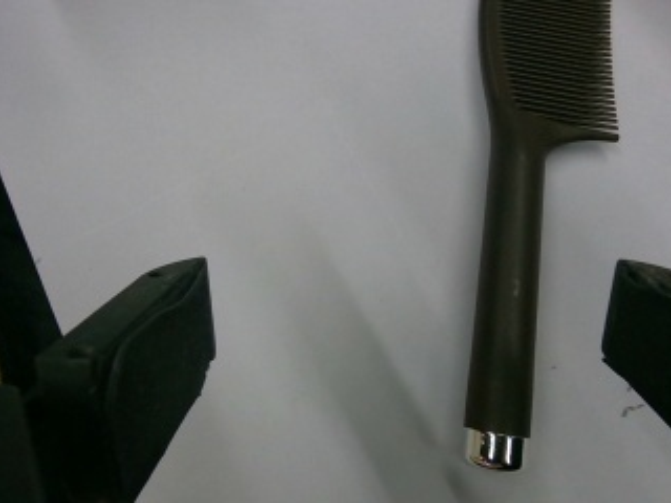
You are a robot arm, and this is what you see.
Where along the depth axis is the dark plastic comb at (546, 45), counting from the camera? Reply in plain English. The camera is separated from the dark plastic comb at (546, 45) by 16.9 centimeters.
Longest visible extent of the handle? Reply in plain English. Judging from the image, the handle is about 9.6 centimeters long.
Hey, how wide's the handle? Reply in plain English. The width across the handle works out to 1.7 centimeters.
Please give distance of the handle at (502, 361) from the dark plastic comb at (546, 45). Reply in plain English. Measured point to point, the handle at (502, 361) and the dark plastic comb at (546, 45) are 11.9 centimeters apart.
